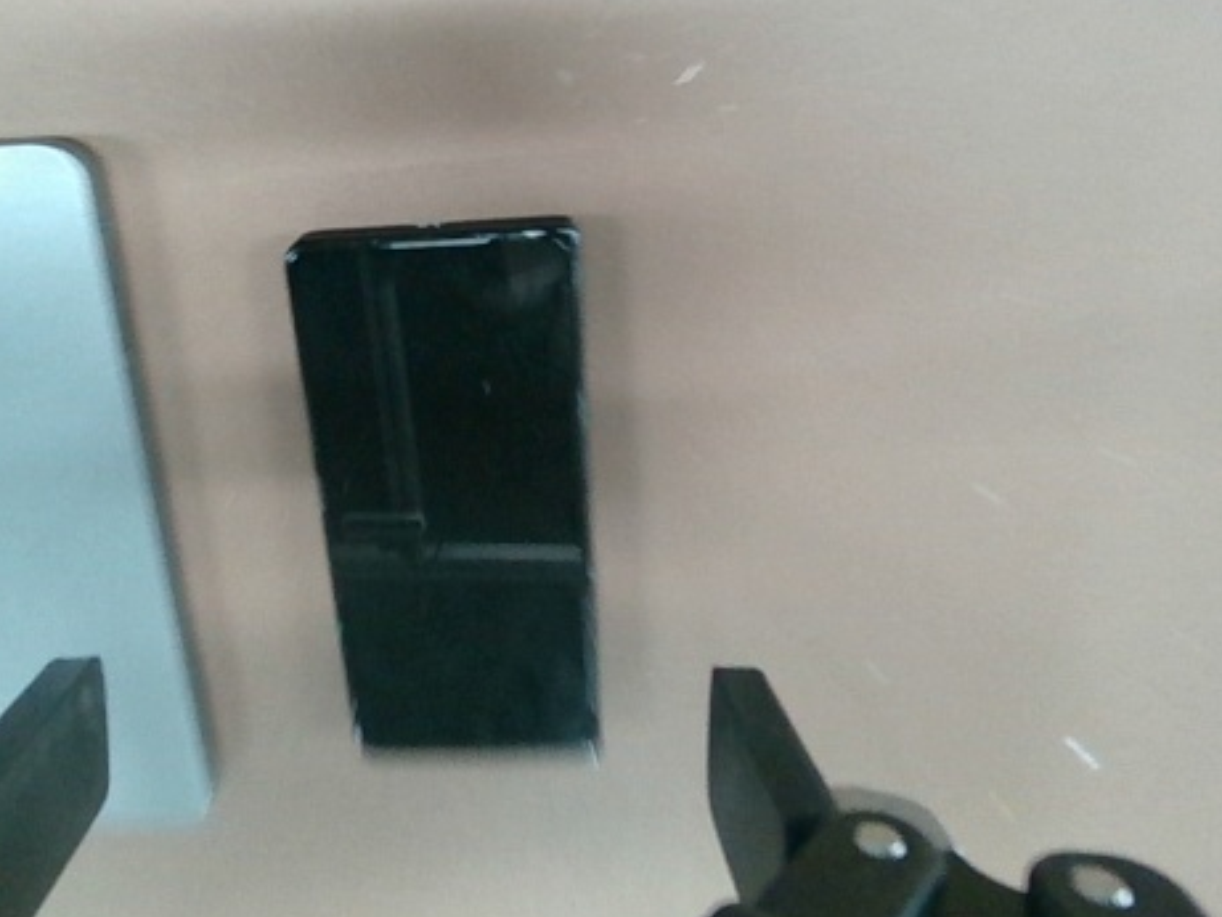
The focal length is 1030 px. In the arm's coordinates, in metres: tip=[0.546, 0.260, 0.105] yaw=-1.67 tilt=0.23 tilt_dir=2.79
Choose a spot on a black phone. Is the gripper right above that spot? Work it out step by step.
Black phone: pixel (444, 486)
Spot straight below the gripper: (460, 425)
Gap right in the image: about -0.005 m
Gap up in the image: about -0.018 m
Image right, in the arm's axes = (cos(yaw), sin(yaw)) = (cos(-1.67), sin(-1.67)) = (-0.099, -0.995)
Image up, in the arm's axes = (-sin(yaw), cos(yaw)) = (0.995, -0.099)
Move = gap right * image right + gap up * image up = -0.005 * (-0.099, -0.995) + (-0.018) * (0.995, -0.099) = (-0.017, 0.007) m
Goal = tip + move = (0.546, 0.260) + (-0.017, 0.007) = (0.529, 0.267) m
Distance to move = sqrt((-0.017)^2 + 0.007^2) = 0.018 m
Lined up (within 0.02 m)? 0.018 < 0.02, so yes
